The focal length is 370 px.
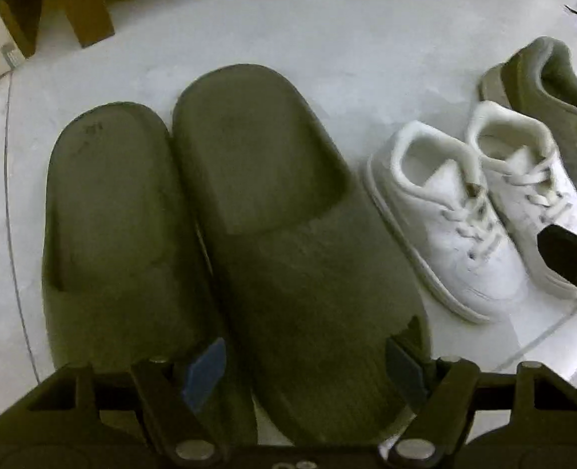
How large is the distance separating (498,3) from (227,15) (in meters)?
0.36

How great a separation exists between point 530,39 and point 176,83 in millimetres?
423

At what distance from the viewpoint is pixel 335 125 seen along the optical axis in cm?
27.7

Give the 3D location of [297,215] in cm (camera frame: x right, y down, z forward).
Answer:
(0.5, -1.1, 21.0)

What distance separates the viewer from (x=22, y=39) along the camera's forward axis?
0.884ft

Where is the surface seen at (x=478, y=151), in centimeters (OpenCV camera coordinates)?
(12.2, -5.5, 21.5)

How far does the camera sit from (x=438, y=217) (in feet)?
0.66

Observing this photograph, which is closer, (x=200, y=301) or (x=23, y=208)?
(x=200, y=301)

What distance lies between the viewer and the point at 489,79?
286 mm

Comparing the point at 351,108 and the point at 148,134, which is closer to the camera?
the point at 148,134

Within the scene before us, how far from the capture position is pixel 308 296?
163mm

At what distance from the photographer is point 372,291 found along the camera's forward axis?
0.17 metres

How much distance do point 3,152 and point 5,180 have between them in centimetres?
3.2

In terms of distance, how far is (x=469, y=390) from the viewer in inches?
3.04

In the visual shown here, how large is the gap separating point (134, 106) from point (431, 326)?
10.23 inches

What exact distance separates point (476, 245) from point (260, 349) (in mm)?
139

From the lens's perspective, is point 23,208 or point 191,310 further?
point 23,208

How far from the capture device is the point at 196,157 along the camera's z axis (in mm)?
229

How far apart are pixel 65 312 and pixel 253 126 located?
0.517ft

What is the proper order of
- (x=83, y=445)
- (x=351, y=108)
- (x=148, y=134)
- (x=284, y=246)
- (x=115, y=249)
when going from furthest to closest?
(x=351, y=108)
(x=148, y=134)
(x=115, y=249)
(x=284, y=246)
(x=83, y=445)

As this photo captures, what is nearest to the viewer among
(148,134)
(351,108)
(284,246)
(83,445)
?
(83,445)

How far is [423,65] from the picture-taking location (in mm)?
309

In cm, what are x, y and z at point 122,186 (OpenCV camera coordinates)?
(-10.3, -3.1, 21.5)
